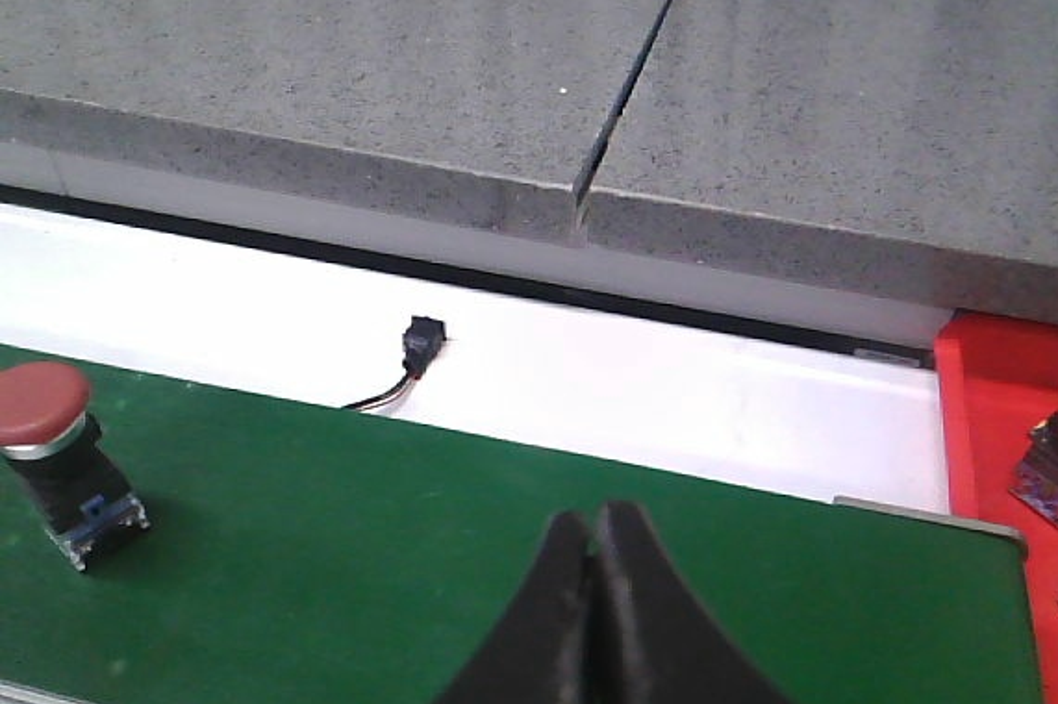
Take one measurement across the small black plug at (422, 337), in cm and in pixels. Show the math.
Physical size ≈ 3.4 cm
Endpoints: (407, 369), (432, 320)
Size in the image = √((432 - 407)² + (369 - 320)²) = 55 px
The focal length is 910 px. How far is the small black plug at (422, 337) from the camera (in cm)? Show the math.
Depth = focal length × physical size / size in the image = 910 × 3.4 / 55 = 56.3 cm
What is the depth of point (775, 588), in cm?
35.4
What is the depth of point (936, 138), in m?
0.57
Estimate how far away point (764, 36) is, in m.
0.67
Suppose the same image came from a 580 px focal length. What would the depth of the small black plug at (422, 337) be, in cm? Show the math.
Depth = focal length × physical size / size in the image = 580 × 3.4 / 55 = 35.9 cm
